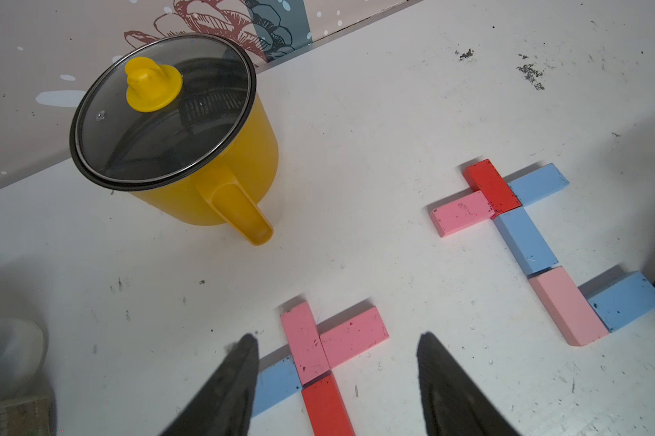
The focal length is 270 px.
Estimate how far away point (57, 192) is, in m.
0.37
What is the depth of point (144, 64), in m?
0.21
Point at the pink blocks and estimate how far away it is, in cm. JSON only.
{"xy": [306, 344], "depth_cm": 25.0}
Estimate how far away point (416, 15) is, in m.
0.45
